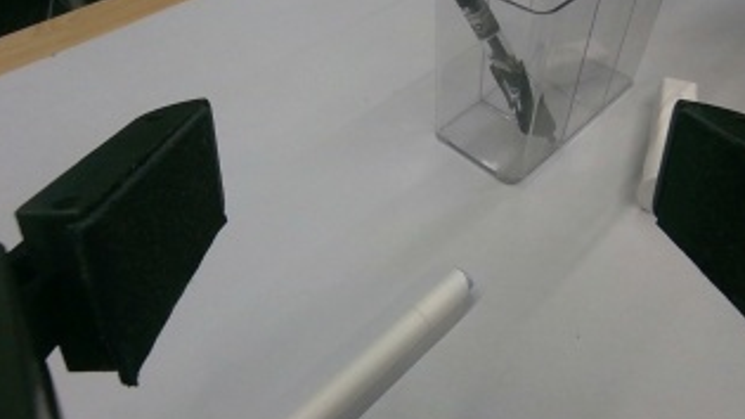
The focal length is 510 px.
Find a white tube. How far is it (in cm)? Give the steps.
Pixel: (341, 401)
Edge pixels: (370, 348), (396, 378)
Size in the image = sqrt((396 - 370)**2 + (378 - 348)**2) = 40 px
Actual size ~ 1.6 cm
Depth = focal length * actual size / size in the image = 510 * 1.6 / 40 = 20.4 cm
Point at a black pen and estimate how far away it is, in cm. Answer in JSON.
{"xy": [507, 69], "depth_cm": 22.6}
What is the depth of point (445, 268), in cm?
23.5
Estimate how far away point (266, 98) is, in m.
0.330
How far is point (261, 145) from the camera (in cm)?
29.8
